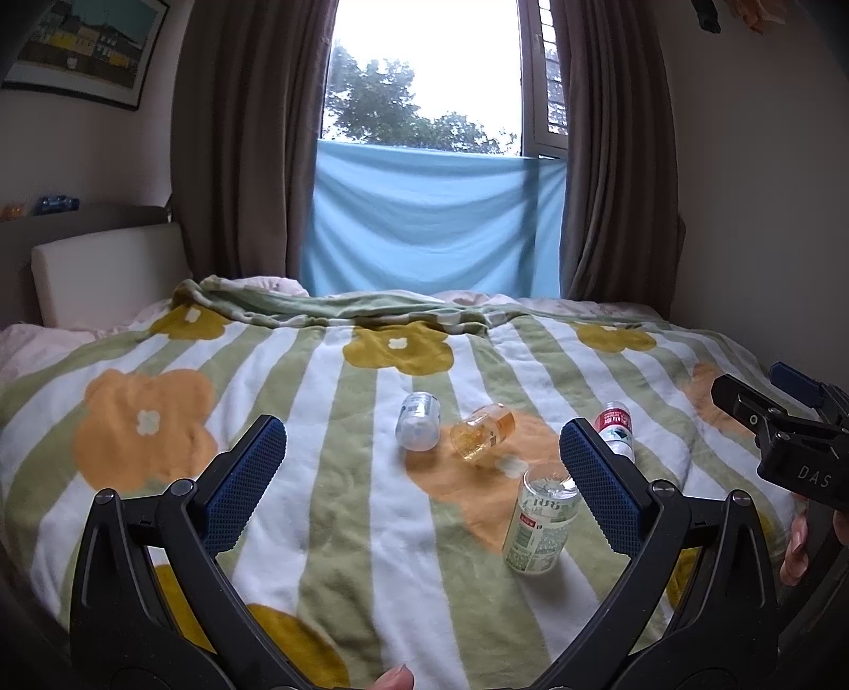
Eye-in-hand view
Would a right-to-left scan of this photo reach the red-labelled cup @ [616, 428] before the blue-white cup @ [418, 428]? Yes
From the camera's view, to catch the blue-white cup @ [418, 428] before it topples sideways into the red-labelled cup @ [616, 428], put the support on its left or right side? Right
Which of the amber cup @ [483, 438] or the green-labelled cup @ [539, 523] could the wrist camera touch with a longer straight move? The amber cup
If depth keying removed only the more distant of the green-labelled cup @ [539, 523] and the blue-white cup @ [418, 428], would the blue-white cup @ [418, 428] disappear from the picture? Yes
